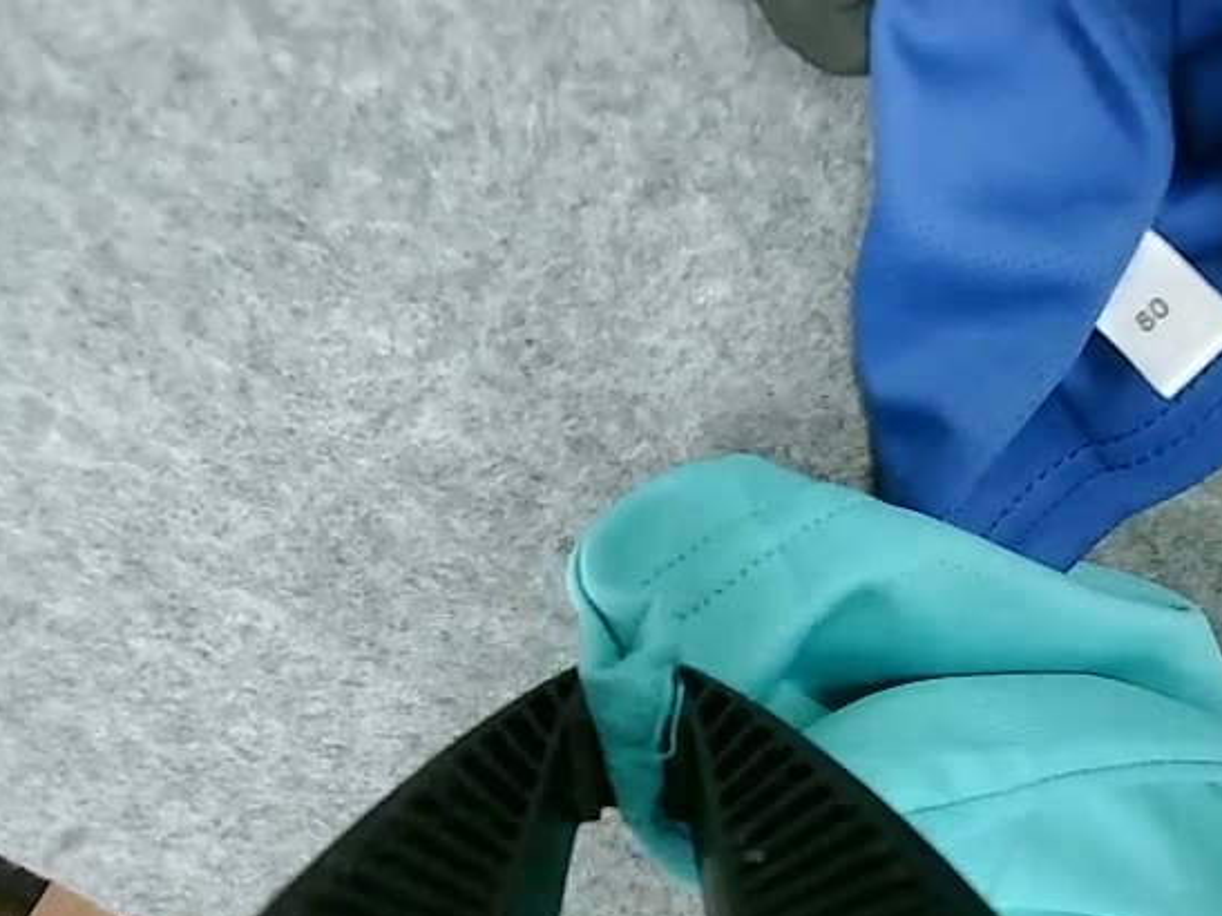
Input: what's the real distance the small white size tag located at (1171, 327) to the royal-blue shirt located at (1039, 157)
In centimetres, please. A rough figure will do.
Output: Around 3 centimetres
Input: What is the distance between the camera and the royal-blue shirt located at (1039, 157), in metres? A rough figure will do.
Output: Around 0.13 metres
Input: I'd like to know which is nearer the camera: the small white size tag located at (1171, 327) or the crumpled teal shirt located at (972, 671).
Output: The small white size tag
